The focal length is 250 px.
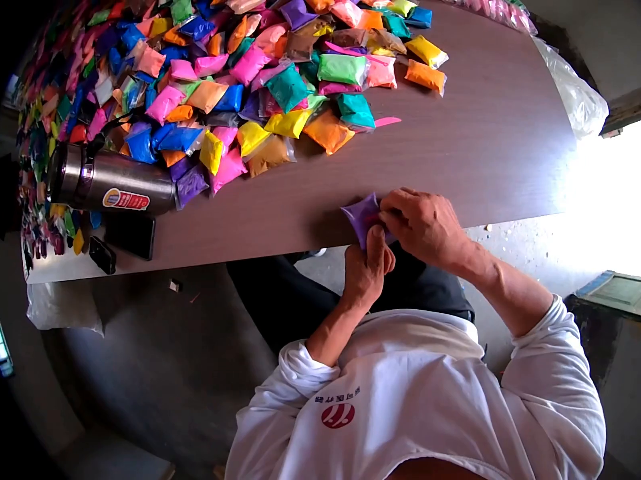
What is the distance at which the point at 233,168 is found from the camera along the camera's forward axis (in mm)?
329

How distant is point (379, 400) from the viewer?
23.5cm

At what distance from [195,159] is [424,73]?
1.267ft

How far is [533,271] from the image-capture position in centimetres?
94.3

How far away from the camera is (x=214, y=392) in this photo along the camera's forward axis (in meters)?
1.356

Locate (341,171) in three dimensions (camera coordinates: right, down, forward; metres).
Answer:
(0.028, -0.096, 0.334)

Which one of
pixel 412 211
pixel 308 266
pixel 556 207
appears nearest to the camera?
pixel 412 211

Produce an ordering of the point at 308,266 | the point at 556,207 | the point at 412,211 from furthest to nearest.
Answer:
the point at 308,266 > the point at 556,207 > the point at 412,211

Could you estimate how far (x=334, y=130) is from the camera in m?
0.314

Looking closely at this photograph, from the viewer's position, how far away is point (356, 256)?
0.328 m

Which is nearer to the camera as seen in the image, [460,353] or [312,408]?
[312,408]

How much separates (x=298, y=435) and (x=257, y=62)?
1.636 ft

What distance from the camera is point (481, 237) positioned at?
0.931 meters

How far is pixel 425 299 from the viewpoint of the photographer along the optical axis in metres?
0.402

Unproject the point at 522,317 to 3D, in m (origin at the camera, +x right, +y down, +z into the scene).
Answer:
(0.269, 0.110, 0.238)

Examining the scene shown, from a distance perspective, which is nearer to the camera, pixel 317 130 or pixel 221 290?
pixel 317 130

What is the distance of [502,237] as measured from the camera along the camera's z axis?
3.041 feet

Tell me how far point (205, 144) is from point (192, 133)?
2.9 centimetres

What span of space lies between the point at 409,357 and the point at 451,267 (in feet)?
0.466

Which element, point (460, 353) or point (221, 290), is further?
point (221, 290)

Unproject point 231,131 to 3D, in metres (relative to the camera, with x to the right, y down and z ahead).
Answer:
(-0.134, -0.154, 0.315)

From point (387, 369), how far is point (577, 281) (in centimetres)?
159.9

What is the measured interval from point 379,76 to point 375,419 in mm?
452
